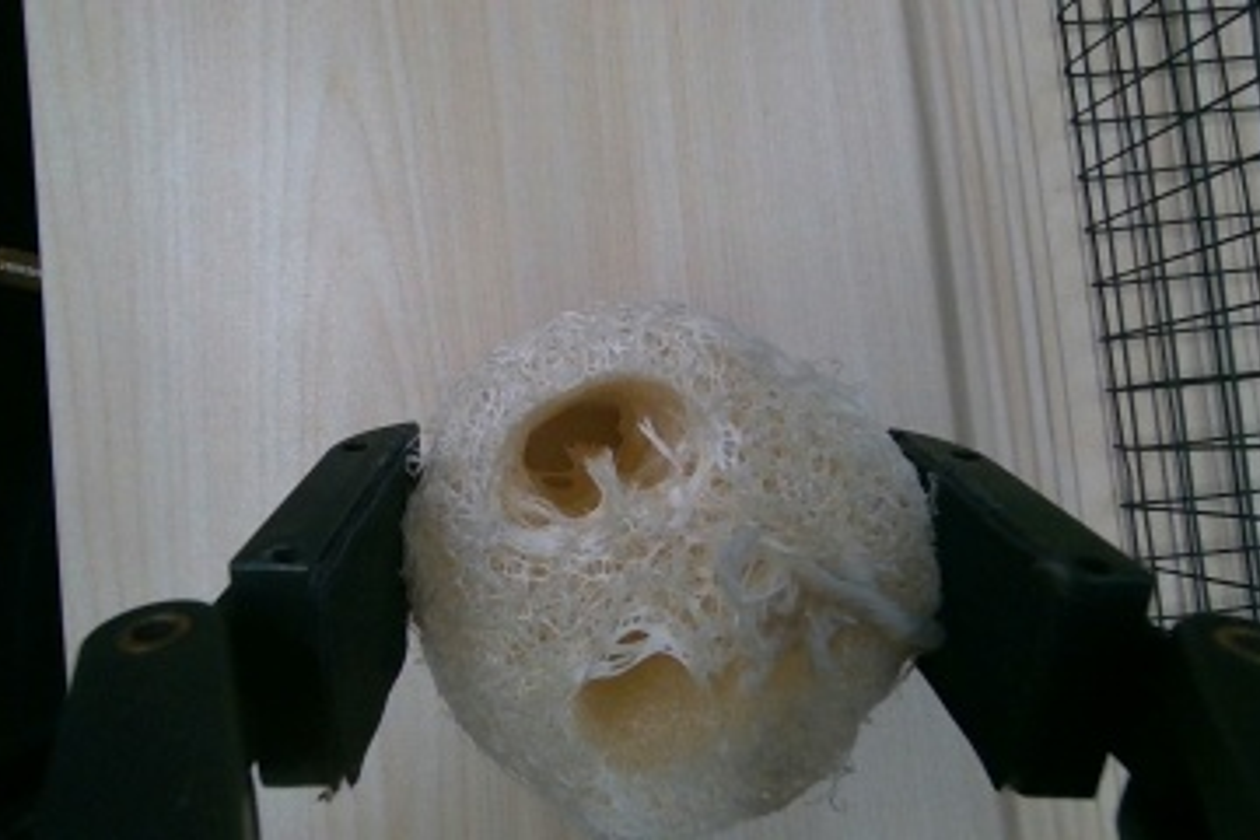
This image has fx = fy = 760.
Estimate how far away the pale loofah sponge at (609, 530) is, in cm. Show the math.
Physical span ≈ 5.6 cm
Endpoints: (446, 414), (865, 713)
Span in the image = √((865 − 446)² + (713 − 414)²) = 515 px
Distance from the camera = focal length × physical span / span in the image = 760 × 5.6 / 515 = 8.3 cm
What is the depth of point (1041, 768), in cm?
7.2
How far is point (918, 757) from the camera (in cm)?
17.4
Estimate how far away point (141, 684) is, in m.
0.058
